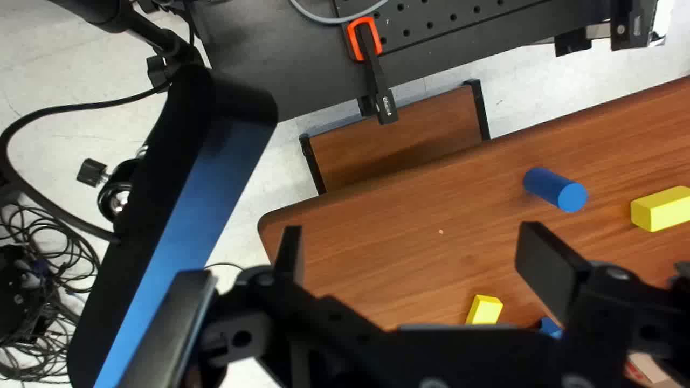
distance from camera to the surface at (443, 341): 9.0 centimetres
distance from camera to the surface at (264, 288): 10.9 centimetres
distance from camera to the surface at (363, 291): 46.9 centimetres
